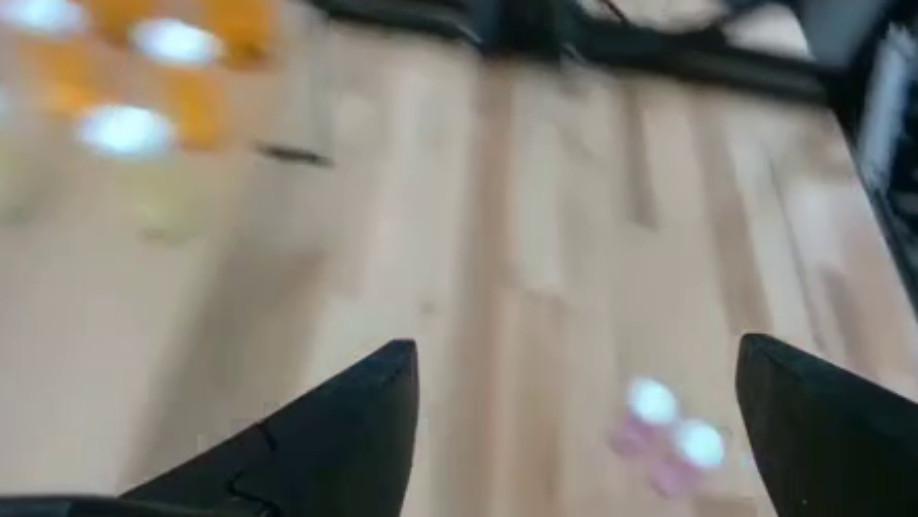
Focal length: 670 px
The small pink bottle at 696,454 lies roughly 31.4 centimetres from the fingertips.
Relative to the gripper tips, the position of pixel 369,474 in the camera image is lower.
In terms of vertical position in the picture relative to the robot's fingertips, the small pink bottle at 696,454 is further down.
